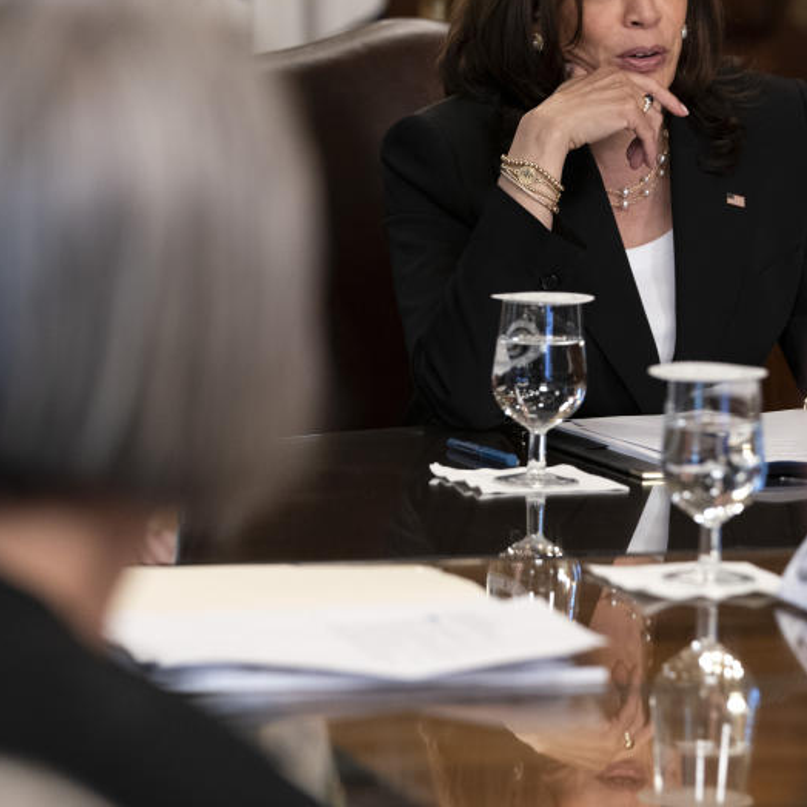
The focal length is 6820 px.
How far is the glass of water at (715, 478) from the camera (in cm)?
528.3
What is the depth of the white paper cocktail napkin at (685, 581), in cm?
533.3
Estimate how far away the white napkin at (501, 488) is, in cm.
557.2
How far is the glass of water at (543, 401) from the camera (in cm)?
552.3
